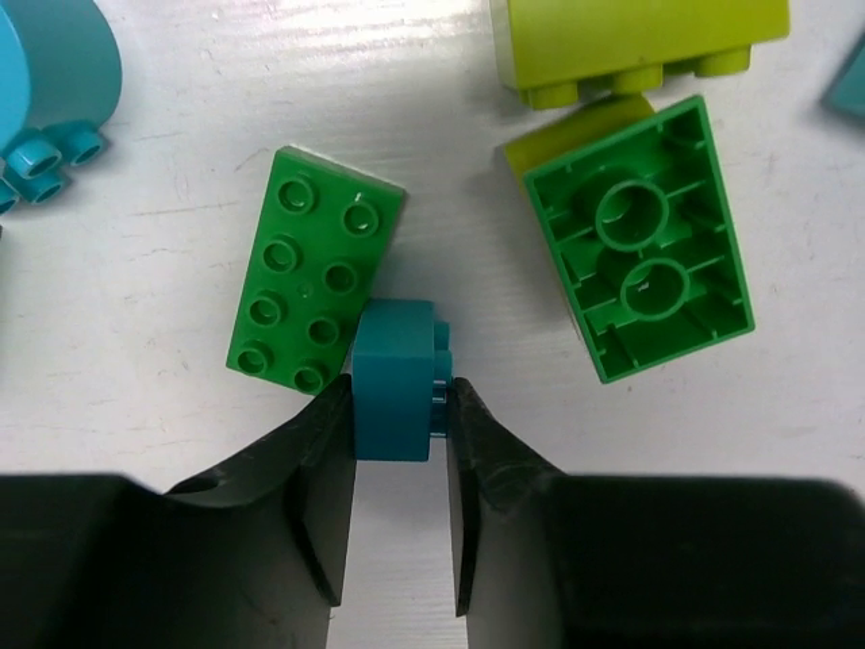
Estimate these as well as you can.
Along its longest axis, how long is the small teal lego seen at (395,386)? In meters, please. 0.043
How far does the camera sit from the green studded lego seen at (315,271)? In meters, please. 0.136
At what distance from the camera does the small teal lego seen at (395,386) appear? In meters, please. 0.127
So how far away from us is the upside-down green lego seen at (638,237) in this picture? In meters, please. 0.099
